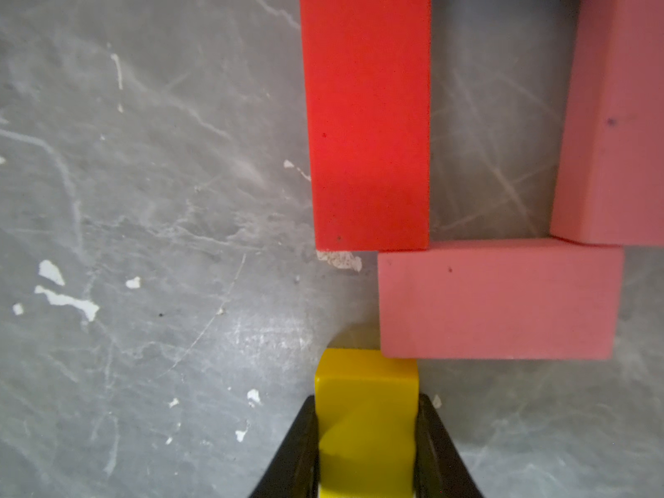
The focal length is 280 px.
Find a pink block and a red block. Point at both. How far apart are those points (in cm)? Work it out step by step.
Pink block: pixel (497, 302), depth ≈ 7.2 cm
Red block: pixel (369, 129), depth ≈ 6.6 cm
Difference in the image plane ≈ 5.1 cm
Depth difference = 7.2 − 6.6 = 0.6 cm
Distance = √(difference in the image plane² + depth difference²) = √(5.1² + 0.6²) = 5.1 cm
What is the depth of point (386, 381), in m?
0.079
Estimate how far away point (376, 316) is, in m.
0.091
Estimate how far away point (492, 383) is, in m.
0.092
